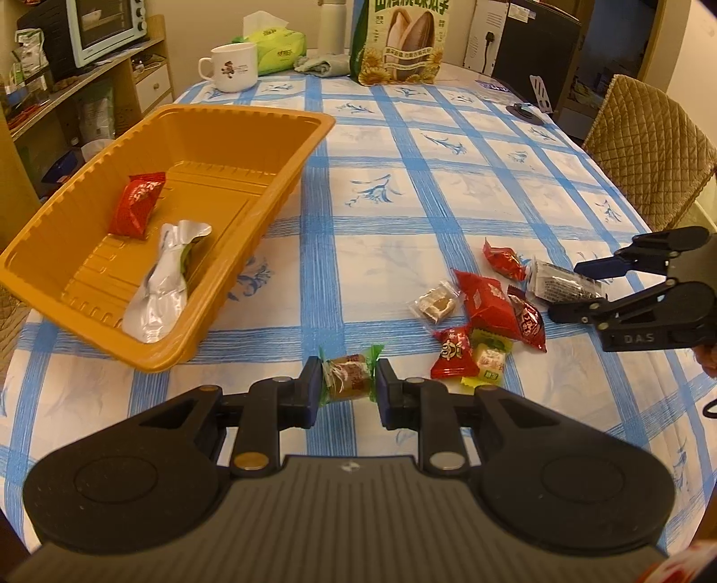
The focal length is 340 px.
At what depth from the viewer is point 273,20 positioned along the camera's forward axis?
52.0 cm

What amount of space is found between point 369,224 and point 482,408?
0.23m

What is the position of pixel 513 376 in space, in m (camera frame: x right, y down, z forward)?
(0.114, 0.064, 0.205)

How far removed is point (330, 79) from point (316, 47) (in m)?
0.71

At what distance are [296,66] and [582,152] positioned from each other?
598 millimetres

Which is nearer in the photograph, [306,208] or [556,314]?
[556,314]

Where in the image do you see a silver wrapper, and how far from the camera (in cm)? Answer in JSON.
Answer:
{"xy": [164, 282], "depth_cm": 19.8}

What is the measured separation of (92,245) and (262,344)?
201 millimetres

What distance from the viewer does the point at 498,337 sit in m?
0.21

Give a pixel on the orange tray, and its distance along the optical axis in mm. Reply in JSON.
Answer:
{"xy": [251, 134], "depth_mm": 307}

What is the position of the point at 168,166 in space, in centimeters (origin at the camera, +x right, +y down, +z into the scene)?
(-20.6, -13.3, 32.5)

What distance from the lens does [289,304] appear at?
0.23 metres

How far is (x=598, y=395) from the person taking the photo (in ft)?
0.64

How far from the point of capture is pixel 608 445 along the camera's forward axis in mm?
52

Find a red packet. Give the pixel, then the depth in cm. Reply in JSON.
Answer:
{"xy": [137, 206], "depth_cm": 24.9}

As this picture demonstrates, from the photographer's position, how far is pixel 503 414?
7.4 centimetres

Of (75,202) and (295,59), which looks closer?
(75,202)

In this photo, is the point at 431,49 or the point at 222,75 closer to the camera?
the point at 222,75

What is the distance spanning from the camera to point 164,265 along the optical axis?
0.679ft

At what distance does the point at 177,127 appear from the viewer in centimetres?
31.2

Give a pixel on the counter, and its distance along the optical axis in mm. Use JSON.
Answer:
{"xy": [403, 189], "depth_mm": 329}

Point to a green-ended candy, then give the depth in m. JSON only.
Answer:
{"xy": [348, 376], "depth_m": 0.142}
